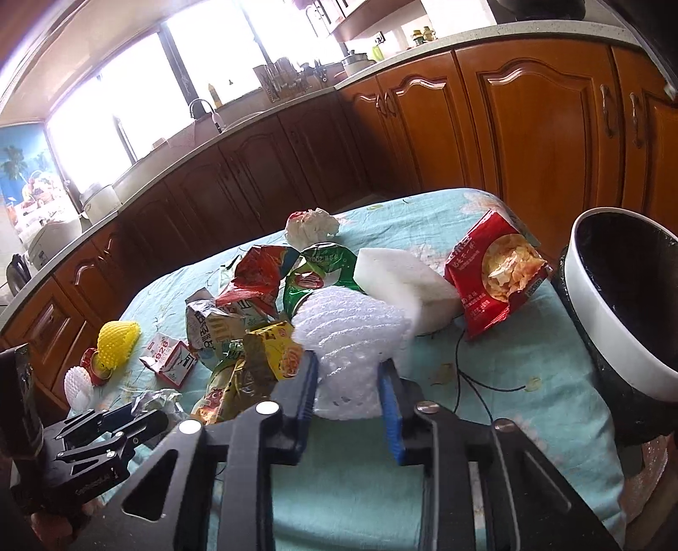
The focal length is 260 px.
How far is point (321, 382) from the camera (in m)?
0.111
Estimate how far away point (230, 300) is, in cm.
19.7
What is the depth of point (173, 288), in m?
0.450
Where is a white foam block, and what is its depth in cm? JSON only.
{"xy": [403, 279], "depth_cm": 16.2}
